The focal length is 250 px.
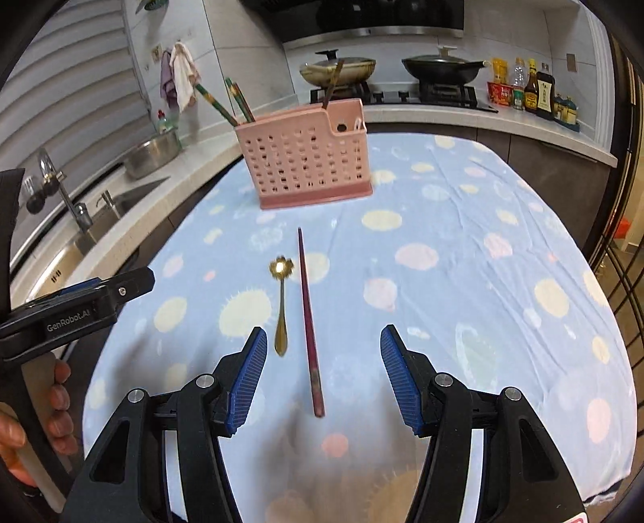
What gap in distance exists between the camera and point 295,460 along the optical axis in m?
0.141

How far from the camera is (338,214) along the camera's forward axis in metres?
0.345

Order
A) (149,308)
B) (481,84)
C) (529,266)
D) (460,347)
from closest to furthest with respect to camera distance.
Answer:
(460,347) → (529,266) → (149,308) → (481,84)

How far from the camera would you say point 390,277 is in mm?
248

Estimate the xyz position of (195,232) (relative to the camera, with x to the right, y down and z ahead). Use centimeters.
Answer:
(-22.0, -6.5, 38.6)

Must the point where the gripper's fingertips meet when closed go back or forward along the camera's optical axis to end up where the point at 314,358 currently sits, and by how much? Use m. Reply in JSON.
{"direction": "forward", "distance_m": 0.070}

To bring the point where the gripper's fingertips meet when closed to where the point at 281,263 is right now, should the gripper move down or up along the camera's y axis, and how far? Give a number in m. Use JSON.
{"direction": "up", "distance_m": 0.044}

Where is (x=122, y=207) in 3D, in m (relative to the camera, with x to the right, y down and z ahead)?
(-0.686, -0.215, 0.629)

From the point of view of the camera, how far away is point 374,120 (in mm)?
646

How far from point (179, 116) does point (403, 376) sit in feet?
3.830

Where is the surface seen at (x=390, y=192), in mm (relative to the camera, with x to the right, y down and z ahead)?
(104, -121, 367)

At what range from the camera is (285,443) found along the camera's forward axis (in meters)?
0.152

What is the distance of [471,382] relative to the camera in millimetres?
156

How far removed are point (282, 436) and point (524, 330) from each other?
22.7cm

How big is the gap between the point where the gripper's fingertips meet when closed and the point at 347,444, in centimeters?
9.0

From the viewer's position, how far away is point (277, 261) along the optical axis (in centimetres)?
27.9

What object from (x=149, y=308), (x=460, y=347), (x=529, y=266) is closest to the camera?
(x=460, y=347)

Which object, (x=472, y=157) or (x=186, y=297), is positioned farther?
(x=472, y=157)

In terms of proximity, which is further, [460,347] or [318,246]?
[318,246]

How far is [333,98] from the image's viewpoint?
84.3cm

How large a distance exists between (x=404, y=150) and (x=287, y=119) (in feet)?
1.016

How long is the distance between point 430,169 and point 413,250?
0.236m

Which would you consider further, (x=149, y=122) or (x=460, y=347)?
(x=149, y=122)

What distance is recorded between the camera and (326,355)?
0.662 feet

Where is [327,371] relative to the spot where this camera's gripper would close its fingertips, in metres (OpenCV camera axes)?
(0.002, 0.045, 0.061)

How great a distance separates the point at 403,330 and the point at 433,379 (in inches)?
5.19

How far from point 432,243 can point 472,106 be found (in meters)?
0.741
